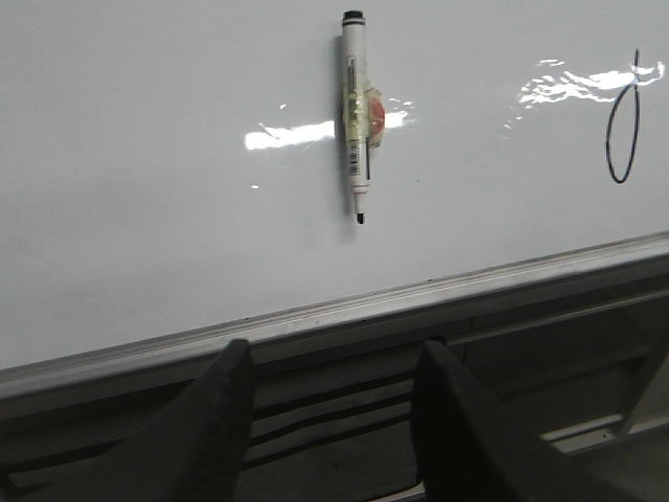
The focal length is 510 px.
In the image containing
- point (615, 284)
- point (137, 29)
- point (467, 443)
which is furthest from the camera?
point (615, 284)

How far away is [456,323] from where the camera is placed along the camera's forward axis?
0.480 meters

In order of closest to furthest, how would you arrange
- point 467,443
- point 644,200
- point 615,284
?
point 467,443, point 644,200, point 615,284

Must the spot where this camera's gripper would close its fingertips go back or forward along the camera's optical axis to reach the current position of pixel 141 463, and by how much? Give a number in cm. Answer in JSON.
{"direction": "back", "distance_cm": 4.9}

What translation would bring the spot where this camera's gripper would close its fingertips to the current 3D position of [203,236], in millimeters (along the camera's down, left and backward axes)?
(-28, 88, -229)

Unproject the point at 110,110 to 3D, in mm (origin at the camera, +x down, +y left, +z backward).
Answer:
(-75, 140, -324)

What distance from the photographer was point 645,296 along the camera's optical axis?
525 millimetres

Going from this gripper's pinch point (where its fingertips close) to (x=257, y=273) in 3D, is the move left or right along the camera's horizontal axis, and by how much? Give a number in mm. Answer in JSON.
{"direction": "left", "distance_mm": 53}

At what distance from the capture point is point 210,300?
0.352m

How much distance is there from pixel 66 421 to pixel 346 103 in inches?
12.88

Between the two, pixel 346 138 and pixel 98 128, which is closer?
pixel 98 128

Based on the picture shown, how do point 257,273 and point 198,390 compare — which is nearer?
point 198,390

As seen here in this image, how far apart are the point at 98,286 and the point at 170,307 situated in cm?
4.7

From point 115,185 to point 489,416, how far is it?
0.991 feet

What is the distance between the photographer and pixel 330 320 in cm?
36.8

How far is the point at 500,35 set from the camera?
1.222ft

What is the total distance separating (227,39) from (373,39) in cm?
9.8

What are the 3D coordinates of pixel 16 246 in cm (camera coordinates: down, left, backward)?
(1.0, 19.7, -32.2)

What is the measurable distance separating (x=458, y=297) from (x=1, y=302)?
1.005ft

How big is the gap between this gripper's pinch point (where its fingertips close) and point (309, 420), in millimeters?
407

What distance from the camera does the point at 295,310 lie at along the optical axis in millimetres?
365

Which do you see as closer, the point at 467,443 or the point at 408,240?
the point at 467,443

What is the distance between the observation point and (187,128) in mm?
335

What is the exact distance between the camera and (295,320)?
364 mm

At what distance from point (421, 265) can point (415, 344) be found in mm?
126

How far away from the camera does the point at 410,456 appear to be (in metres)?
0.608

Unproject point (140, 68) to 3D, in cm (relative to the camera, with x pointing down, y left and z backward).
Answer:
(-10.1, 12.2, -32.6)
